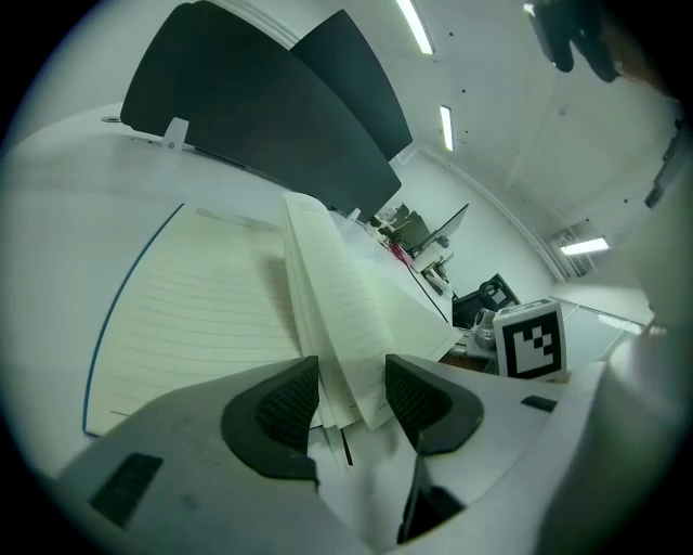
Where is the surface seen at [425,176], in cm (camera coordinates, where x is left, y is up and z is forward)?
(-191.7, 260.8, 360.6)

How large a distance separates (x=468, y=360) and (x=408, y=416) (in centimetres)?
9.3

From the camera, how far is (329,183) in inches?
17.92

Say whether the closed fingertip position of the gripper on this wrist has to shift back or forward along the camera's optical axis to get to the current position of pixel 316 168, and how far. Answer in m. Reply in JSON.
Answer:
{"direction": "forward", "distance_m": 0.280}

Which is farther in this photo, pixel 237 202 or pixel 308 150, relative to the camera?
pixel 308 150

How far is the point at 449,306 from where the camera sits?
885 millimetres

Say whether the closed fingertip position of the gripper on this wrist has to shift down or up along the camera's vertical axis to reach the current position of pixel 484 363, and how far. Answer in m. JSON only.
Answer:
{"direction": "down", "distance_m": 0.022}

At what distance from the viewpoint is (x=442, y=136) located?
2.907m

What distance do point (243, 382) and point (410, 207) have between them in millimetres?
4514

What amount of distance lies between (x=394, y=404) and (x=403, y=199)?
459.0 cm

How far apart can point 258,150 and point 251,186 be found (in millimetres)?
96

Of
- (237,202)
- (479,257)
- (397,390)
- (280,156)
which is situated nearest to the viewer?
(397,390)

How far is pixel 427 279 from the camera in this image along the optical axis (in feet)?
3.170

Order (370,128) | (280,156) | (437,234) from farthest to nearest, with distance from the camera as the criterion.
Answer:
(437,234) → (370,128) → (280,156)

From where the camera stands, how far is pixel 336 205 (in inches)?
21.50

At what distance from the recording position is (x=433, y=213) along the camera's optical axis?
11.886ft

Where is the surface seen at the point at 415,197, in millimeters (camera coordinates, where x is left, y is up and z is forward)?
(-1656, 2037, 3787)

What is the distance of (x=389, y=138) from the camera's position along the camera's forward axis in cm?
53.8

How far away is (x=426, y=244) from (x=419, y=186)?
376.7cm

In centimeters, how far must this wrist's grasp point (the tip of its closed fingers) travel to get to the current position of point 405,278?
51.9

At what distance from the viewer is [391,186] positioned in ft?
1.975

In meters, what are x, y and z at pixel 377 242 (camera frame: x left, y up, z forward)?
(-0.119, 0.155, 0.709)

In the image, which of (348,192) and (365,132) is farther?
(348,192)

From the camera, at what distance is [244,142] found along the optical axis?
9.53 inches

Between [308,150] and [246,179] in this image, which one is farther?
[308,150]

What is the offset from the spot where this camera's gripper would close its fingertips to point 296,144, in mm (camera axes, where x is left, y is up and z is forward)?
(133, 360, 196)

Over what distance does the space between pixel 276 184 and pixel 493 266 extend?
14.442 ft
